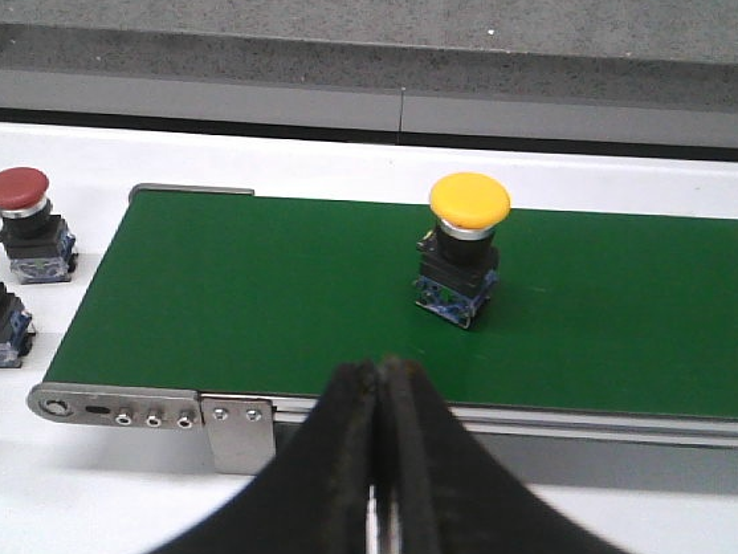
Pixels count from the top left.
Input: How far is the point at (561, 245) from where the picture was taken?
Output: Roughly 0.379 m.
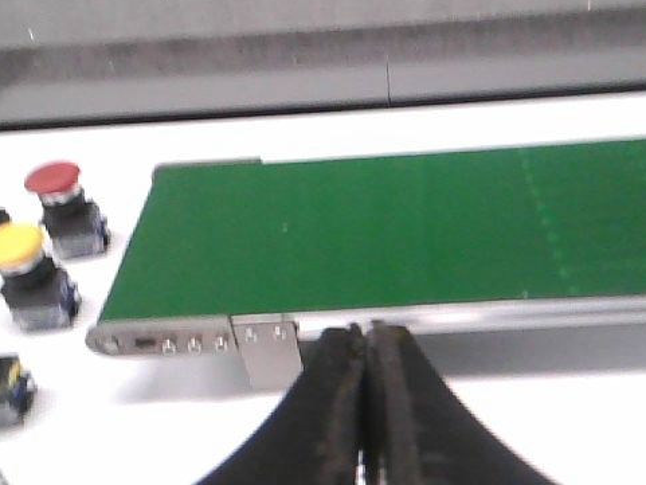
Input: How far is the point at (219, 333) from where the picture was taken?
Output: Roughly 0.349 m.
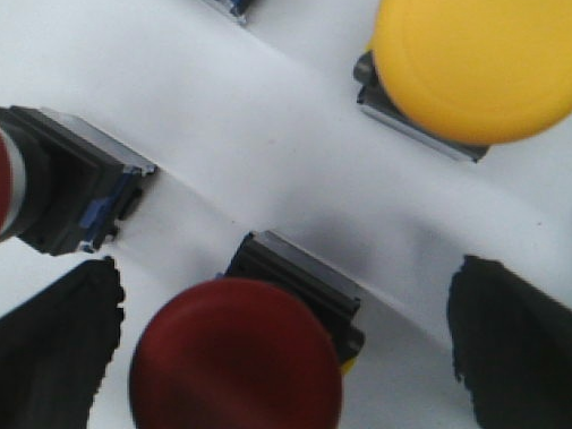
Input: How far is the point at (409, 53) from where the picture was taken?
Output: Roughly 0.109 m.
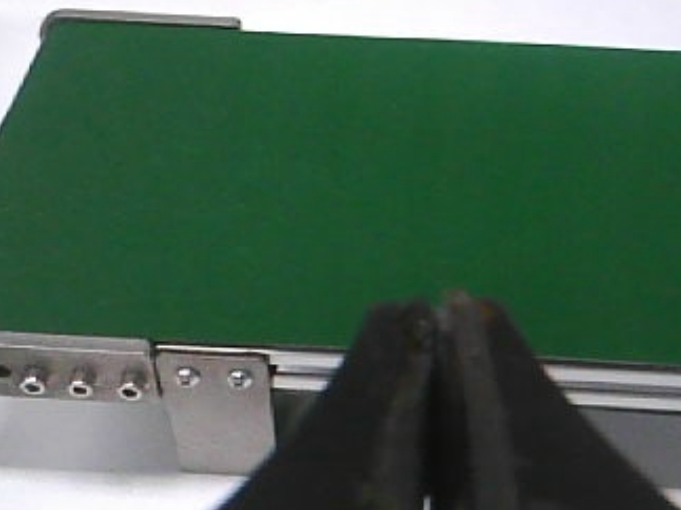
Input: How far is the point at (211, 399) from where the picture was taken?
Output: Roughly 0.317 m.
